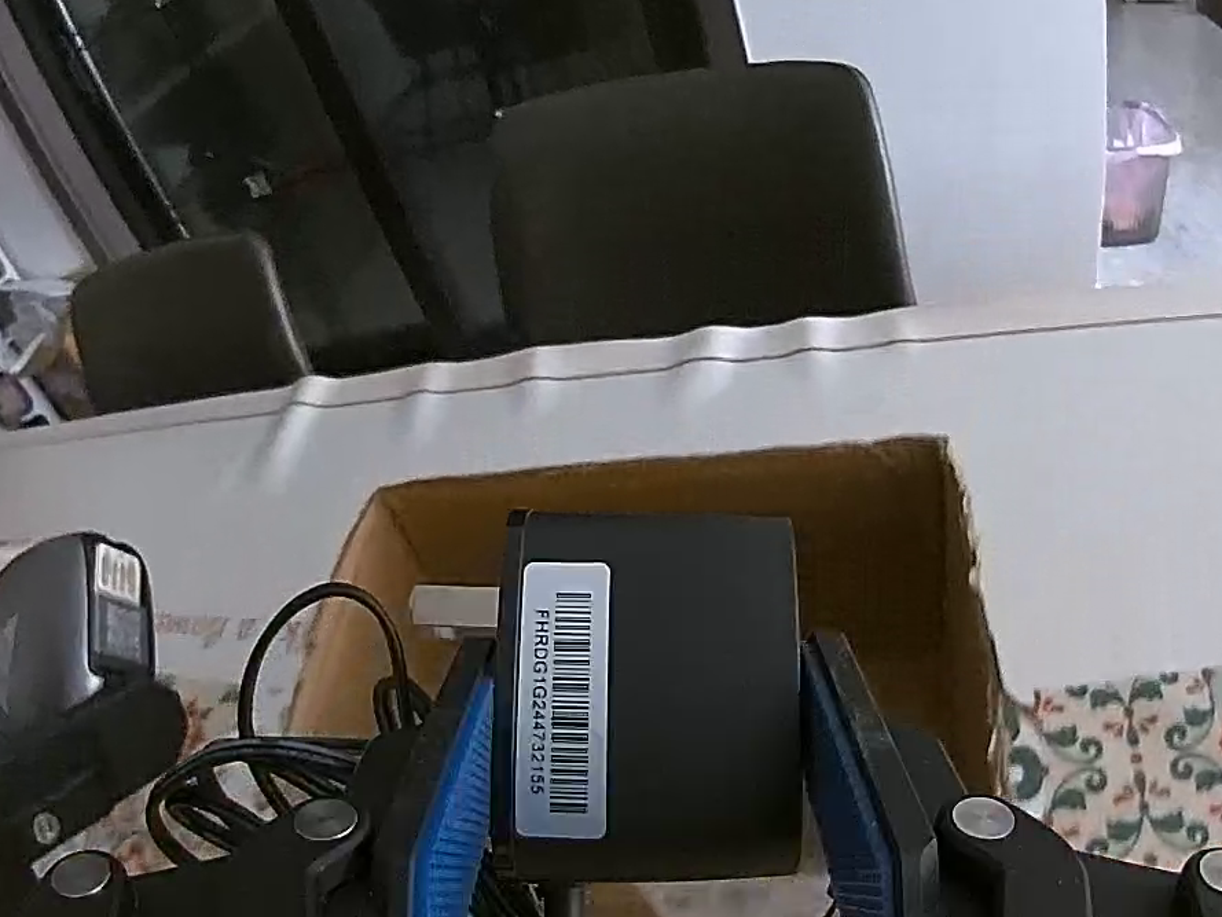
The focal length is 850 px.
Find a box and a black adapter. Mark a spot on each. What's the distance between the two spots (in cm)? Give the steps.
Box: pixel (879, 517), depth ≈ 30.6 cm
Black adapter: pixel (649, 754), depth ≈ 10.2 cm
Gap in the image plane ≈ 8.6 cm
Depth gap = 30.6 - 10.2 = 20.4 cm
Distance = sqrt(gap in the image plane^2 + depth gap^2) = sqrt(8.6^2 + 20.4^2) = 22.1 cm
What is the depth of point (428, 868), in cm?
7.4
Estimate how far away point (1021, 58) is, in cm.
113.6
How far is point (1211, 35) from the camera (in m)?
2.32
